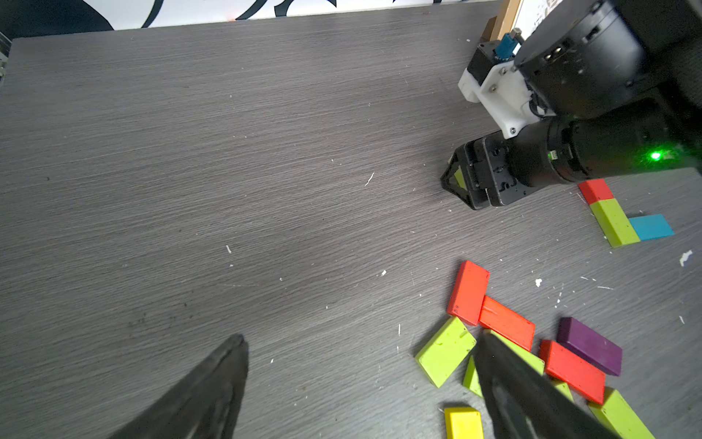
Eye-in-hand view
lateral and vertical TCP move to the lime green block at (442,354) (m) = right 0.084; down 0.140
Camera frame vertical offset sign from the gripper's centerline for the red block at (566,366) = down
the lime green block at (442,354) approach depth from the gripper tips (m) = 0.094
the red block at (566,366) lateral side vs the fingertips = right
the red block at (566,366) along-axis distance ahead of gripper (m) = 0.093
